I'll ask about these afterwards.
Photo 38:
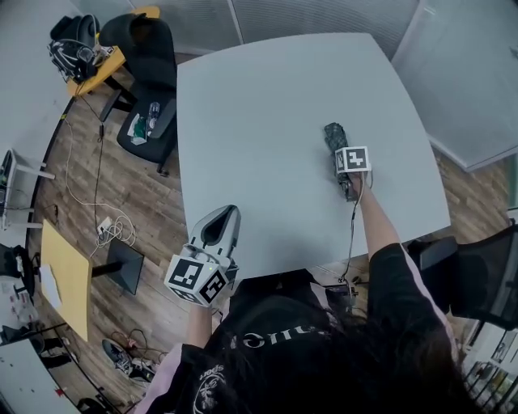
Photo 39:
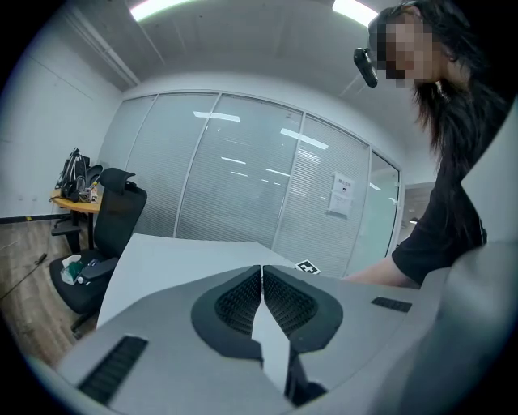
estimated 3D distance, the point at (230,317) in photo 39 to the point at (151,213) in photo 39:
161 cm
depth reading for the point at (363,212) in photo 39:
133 cm
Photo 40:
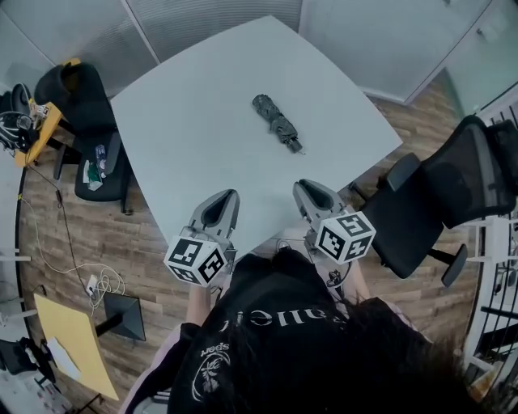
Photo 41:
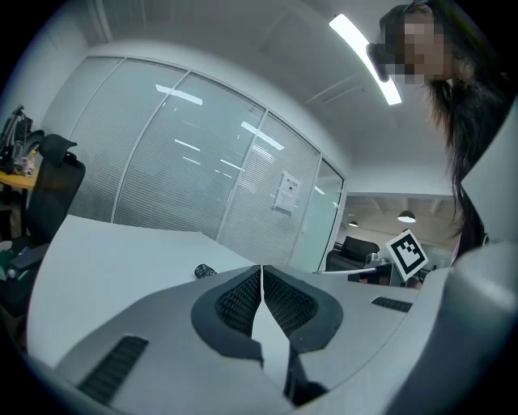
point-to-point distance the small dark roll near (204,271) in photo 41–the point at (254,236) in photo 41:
98 cm
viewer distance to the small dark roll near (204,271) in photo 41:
42 cm
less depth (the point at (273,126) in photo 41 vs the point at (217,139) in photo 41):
The point at (217,139) in photo 41
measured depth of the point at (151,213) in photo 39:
112 cm
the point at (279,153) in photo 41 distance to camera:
143 cm
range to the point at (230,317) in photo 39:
6 cm
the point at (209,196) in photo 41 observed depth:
112 cm
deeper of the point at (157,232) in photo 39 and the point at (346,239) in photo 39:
The point at (346,239) in photo 39
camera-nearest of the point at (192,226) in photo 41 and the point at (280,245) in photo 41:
The point at (192,226) in photo 41
